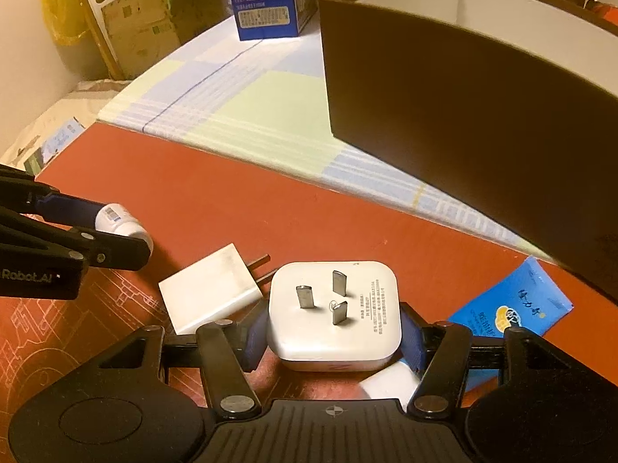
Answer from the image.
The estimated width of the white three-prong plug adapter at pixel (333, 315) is 0.05 m.
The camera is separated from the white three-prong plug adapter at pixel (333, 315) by 0.12 m.
